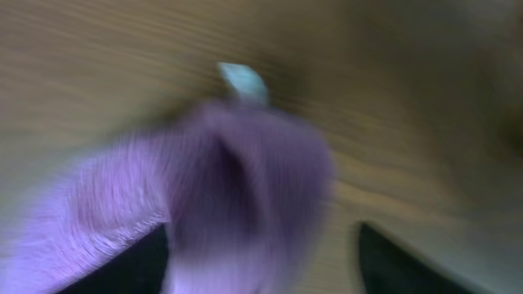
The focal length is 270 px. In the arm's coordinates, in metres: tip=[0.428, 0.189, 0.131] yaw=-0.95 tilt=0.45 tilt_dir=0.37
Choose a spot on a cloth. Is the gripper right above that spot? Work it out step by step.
Cloth: pixel (222, 175)
Spot straight below the gripper: (240, 187)
Error right in the image ≈ -0.015 m
Error up in the image ≈ 0.010 m
Image right, in the arm's axes = (cos(yaw), sin(yaw)) = (cos(-0.95), sin(-0.95)) = (0.582, -0.813)
Image up, in the arm's axes = (-sin(yaw), cos(yaw)) = (0.813, 0.582)
Move = error right × image right + error up × image up = -0.015 × (0.582, -0.813) + 0.010 × (0.813, 0.582) = (-0.001, 0.018) m
Target = tip + move = (0.428, 0.189) + (-0.001, 0.018) = (0.427, 0.207) m
Distance to move = √((-0.001)² + 0.018²) = 0.018 m
Lined up (within 0.02 m)? 0.018 < 0.02, so yes
